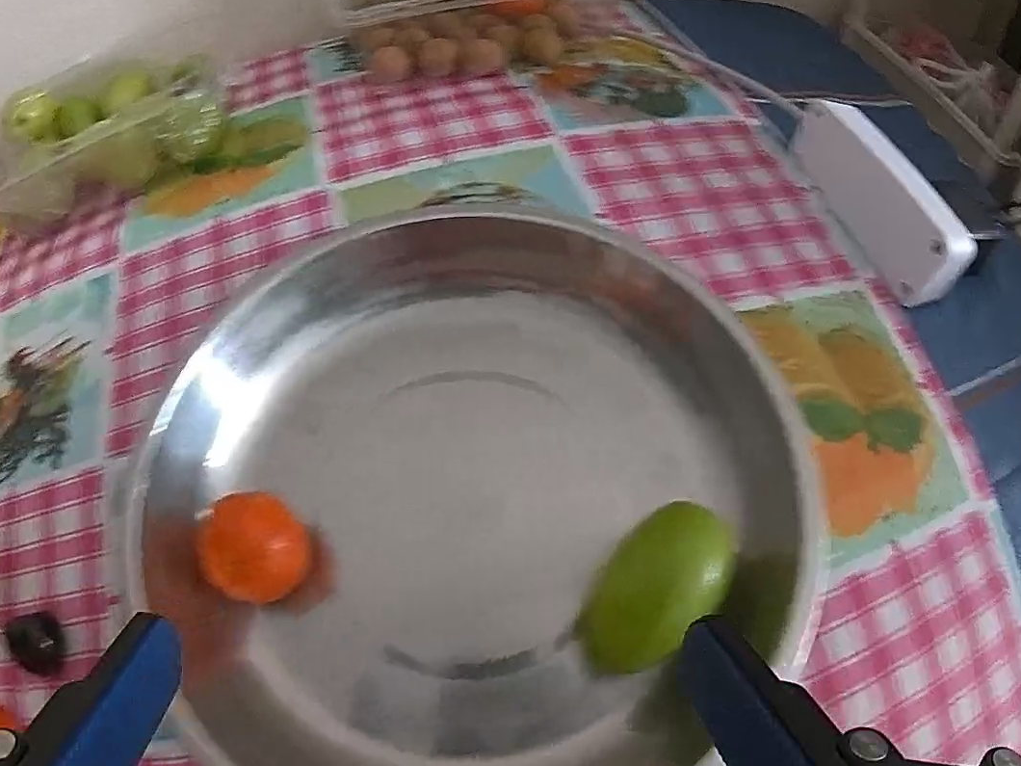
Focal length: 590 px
Depth comparison between the green fruit @ (667, 571) and the metal plate: which is farther? -> the metal plate
To grasp the small orange @ (249, 541), what opening width is needed? In centimeters, please. -> 3.9 cm
how far between the small orange @ (249, 541) and the green fruit @ (667, 571)
In centimeters, please. -> 13.0 cm
